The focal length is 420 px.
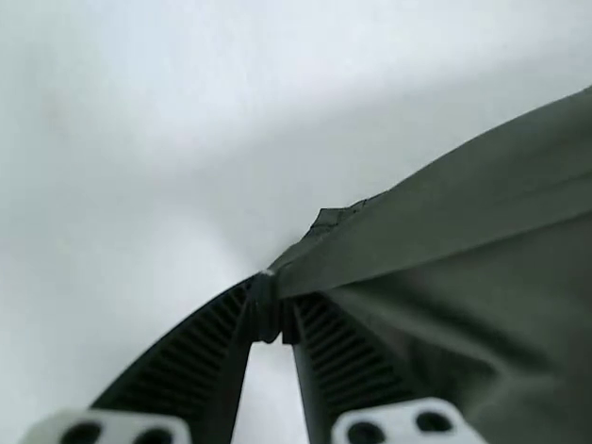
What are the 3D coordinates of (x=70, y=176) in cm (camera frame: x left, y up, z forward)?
(12.3, 2.5, 23.4)

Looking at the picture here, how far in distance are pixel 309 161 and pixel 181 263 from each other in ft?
0.29

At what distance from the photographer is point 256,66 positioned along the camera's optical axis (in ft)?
0.70

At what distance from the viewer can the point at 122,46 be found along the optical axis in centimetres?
22.1

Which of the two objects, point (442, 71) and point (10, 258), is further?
point (10, 258)

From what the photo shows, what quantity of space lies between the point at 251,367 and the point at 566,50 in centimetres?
21.8

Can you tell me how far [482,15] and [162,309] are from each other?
217 millimetres

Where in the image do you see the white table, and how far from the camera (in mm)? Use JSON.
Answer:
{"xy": [137, 139], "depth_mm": 226}

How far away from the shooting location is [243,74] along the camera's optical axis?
21.4 cm

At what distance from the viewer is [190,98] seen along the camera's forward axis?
219mm

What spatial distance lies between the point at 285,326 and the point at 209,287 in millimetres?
115

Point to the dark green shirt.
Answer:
(467, 271)

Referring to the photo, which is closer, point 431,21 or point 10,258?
point 431,21

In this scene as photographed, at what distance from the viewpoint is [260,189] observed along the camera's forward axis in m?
0.22

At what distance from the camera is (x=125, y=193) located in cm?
23.0

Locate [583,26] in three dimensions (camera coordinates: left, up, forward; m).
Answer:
(-0.128, 0.087, 0.189)

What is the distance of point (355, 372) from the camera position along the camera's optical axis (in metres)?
0.09

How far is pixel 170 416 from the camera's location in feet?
0.26
